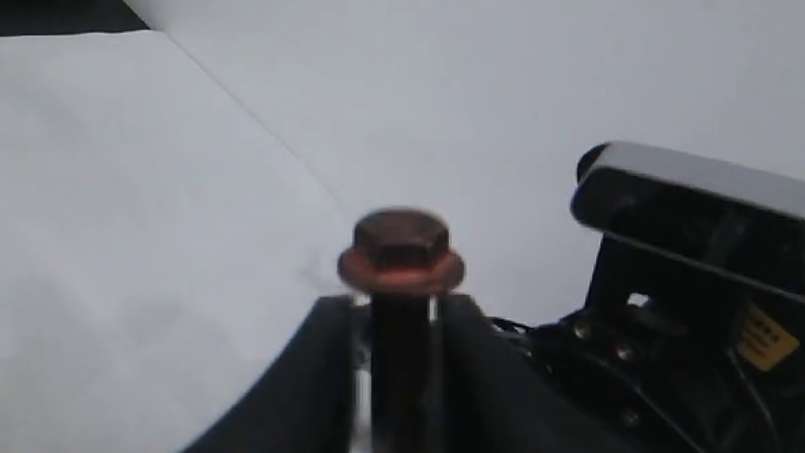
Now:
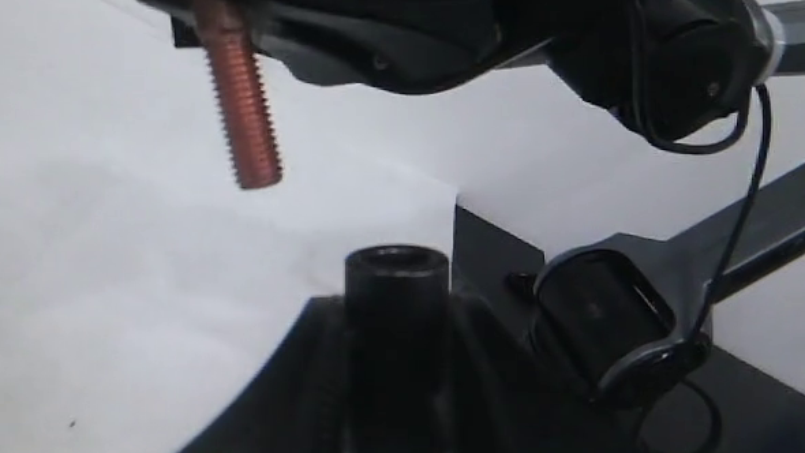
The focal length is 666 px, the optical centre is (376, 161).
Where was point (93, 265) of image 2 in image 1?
[163, 375]
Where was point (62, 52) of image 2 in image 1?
[190, 145]
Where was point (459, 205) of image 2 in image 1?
hidden
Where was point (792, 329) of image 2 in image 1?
out of view
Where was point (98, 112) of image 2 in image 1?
[206, 213]
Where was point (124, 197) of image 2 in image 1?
[207, 307]
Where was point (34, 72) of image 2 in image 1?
[162, 160]
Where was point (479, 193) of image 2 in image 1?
hidden
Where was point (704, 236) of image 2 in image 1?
out of view
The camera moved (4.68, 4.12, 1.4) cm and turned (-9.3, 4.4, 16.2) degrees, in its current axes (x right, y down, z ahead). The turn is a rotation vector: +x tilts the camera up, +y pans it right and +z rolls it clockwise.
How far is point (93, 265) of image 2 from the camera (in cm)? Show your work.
Same point in image 1: (163, 375)
Lens distortion: small
With the camera's turn undone = (163, 375) rotated by (9.3, -4.4, -16.2) degrees = (169, 322)
Shift in x = 169 - 93 = 76 px
Pixels from centre = 169 - 376 = -207 px
Depth = (focal length * move right - pixels from centre * move ahead) / shift = (666 * 4.68 - (-207) * 1.4) / 76 = (3116.88 - (-289.8)) / 76 = 3406.68 / 76 = 44.8 cm
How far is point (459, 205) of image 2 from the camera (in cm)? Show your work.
Same point in image 1: hidden, so can't triangulate
Depth by eye: about 80.0 cm
